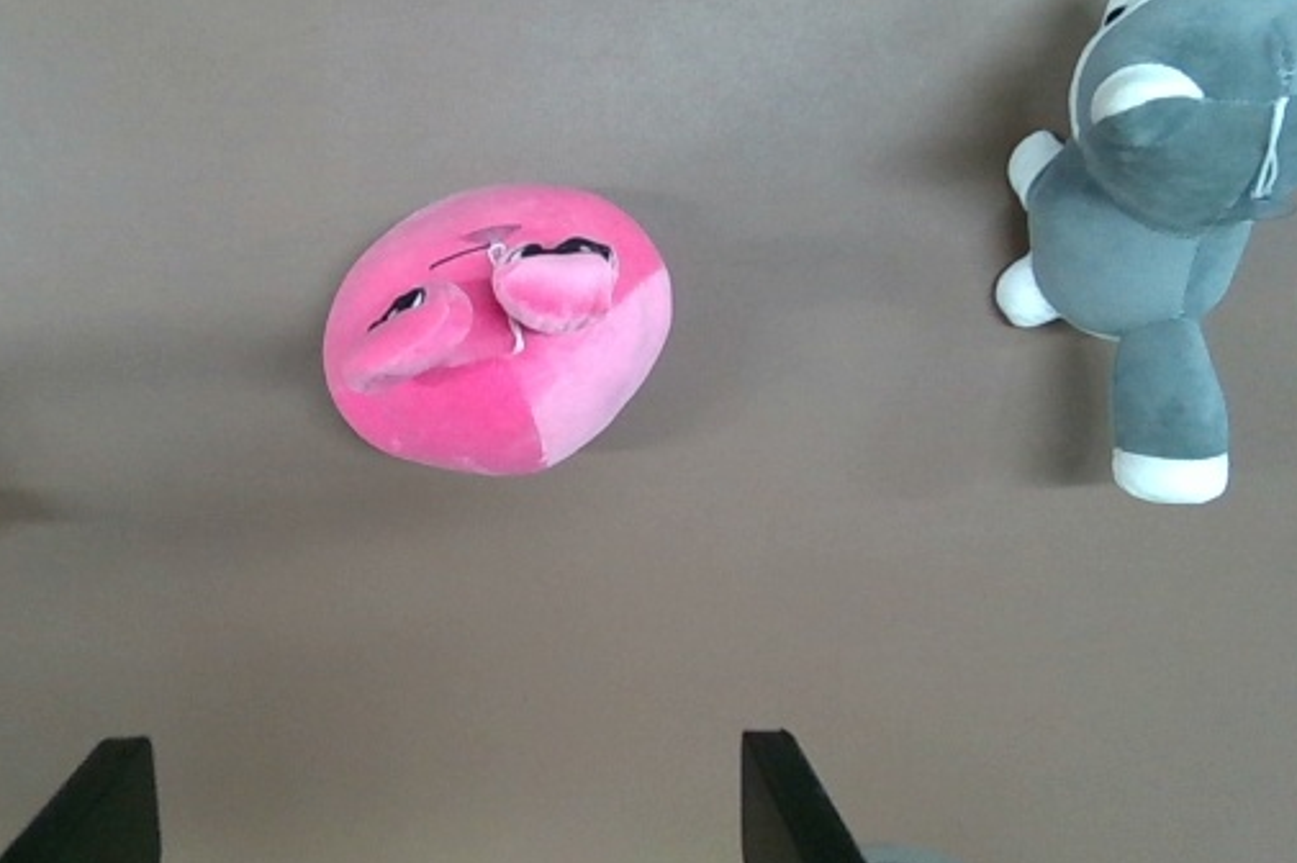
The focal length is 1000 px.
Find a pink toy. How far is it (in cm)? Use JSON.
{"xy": [499, 335], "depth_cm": 44.3}
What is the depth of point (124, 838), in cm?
13.8
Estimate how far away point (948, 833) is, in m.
0.67
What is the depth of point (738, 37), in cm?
56.4
